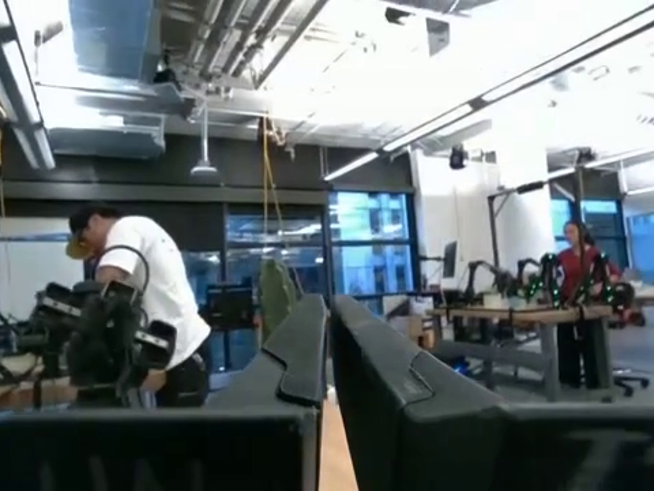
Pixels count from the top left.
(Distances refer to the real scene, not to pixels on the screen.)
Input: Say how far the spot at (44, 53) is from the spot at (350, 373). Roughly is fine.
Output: 3.3 m
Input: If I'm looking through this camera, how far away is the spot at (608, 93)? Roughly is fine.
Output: 4.3 m
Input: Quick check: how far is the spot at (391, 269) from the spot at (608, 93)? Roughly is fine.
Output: 2.7 m
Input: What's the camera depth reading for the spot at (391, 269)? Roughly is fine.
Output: 5.2 m
